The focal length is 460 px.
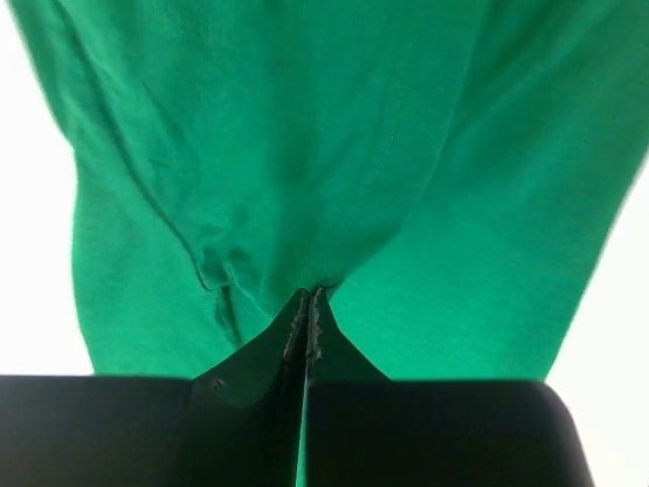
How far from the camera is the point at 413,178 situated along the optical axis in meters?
0.171

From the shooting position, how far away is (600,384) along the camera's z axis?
0.208m

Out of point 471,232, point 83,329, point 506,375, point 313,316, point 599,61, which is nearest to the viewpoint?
point 313,316

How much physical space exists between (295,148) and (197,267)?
7.0 cm

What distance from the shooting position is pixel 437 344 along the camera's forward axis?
0.685 feet

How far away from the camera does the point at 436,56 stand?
14.9 centimetres

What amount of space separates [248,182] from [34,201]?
10.7cm

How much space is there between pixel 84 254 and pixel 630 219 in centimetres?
23.2

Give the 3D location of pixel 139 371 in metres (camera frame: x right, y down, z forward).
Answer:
(-0.100, 0.069, 0.247)

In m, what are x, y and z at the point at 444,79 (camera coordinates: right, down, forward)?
(0.040, -0.055, 0.153)

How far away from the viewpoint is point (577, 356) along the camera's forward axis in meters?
0.202

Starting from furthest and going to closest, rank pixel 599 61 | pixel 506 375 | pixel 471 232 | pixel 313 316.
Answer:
pixel 506 375 → pixel 471 232 → pixel 599 61 → pixel 313 316

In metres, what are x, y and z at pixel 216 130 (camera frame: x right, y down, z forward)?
(-0.041, -0.043, 0.174)

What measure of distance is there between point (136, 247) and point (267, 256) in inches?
2.48

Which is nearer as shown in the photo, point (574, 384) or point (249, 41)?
point (249, 41)

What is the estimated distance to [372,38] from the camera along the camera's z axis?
150mm

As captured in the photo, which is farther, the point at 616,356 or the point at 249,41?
the point at 616,356

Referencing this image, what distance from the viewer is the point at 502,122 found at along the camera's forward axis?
157mm

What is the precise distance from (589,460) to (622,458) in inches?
0.60

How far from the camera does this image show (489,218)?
17.6 centimetres

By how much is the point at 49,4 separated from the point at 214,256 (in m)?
0.109

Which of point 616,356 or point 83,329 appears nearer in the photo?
point 616,356

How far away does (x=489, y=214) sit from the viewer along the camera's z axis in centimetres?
17.6
